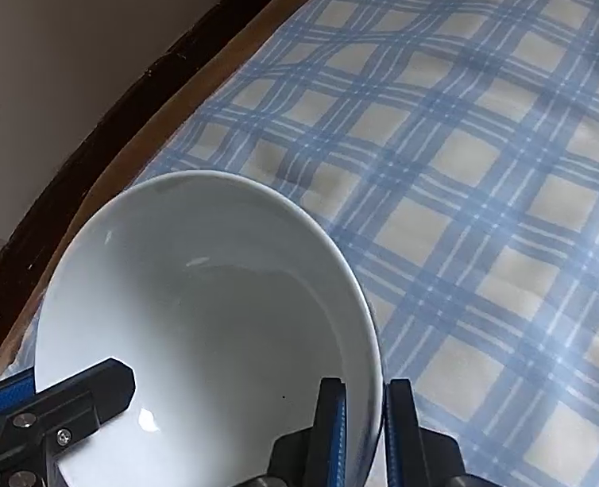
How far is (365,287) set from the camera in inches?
9.24

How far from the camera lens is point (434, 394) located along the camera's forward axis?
19.6 cm

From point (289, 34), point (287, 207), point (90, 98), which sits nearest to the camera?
point (287, 207)

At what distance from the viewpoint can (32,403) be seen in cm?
12.0

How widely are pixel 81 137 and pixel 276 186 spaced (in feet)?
2.956

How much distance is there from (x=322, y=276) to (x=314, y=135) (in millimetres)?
182

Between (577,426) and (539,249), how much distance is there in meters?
0.083

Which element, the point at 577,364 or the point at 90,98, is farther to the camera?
the point at 90,98

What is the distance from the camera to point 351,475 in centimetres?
11.4

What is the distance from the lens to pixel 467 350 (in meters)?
0.198

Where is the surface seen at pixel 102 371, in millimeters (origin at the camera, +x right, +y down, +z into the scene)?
(-63, 39, 143)

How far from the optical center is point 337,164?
0.902ft

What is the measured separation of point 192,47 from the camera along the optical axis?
1081 millimetres

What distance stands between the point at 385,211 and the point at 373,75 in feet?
0.359

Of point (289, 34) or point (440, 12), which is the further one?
point (289, 34)

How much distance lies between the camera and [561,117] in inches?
9.43

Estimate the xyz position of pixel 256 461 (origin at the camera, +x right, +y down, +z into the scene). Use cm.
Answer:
(-1.6, 7.3, 15.5)

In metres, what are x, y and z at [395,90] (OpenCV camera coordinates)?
(0.057, -0.095, 0.288)

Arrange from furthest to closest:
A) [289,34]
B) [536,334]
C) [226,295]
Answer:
[289,34] > [536,334] > [226,295]

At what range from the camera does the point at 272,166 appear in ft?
0.991

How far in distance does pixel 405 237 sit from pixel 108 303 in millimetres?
143

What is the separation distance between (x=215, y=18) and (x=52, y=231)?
0.624m

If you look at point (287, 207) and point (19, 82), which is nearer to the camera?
point (287, 207)
